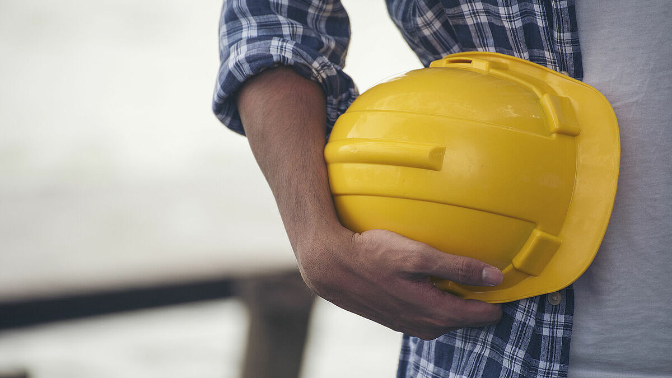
Give me the depth of the yellow hard hat. -> The yellow hard hat is at a depth of 21.3 in.
Tell me the width of the yellow hard hat in the real world. -> The yellow hard hat is approximately 9.3 in in width.
